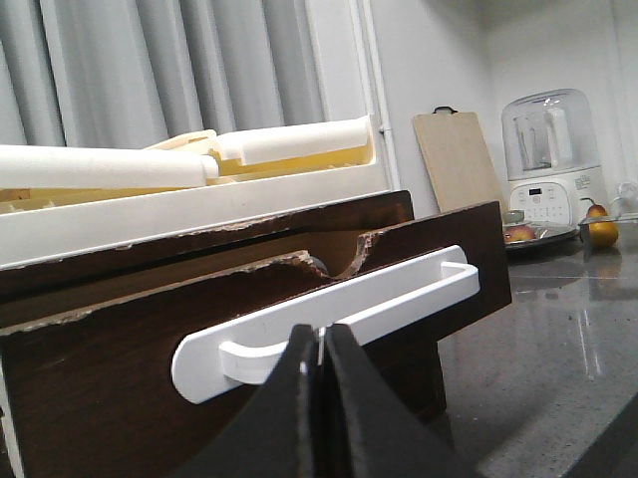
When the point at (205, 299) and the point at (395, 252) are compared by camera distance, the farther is the point at (395, 252).
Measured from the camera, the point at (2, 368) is 167 mm away.
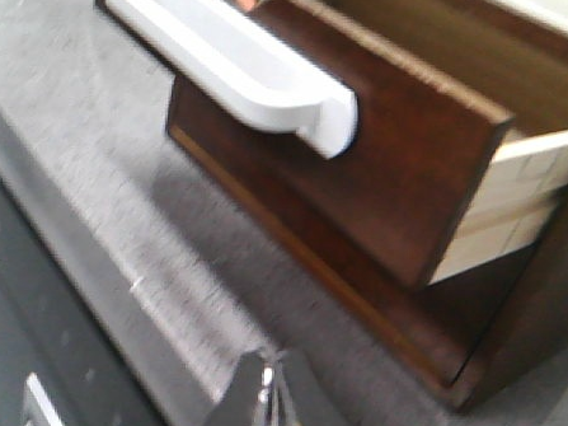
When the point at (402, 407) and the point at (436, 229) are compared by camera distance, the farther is the point at (402, 407).
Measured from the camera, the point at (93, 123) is 548 mm away.
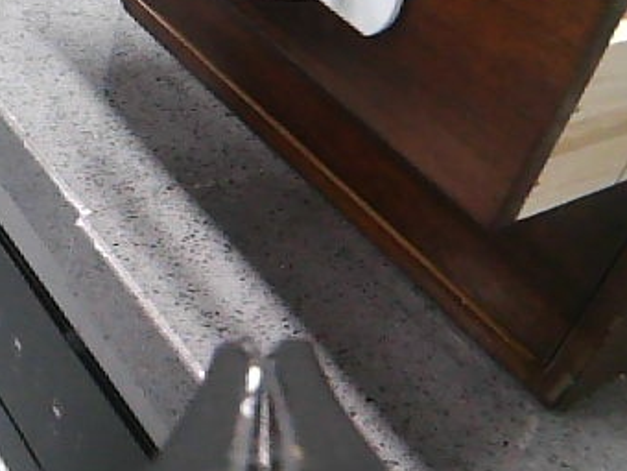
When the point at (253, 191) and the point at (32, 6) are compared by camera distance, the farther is the point at (32, 6).
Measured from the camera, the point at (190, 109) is 477 mm away.
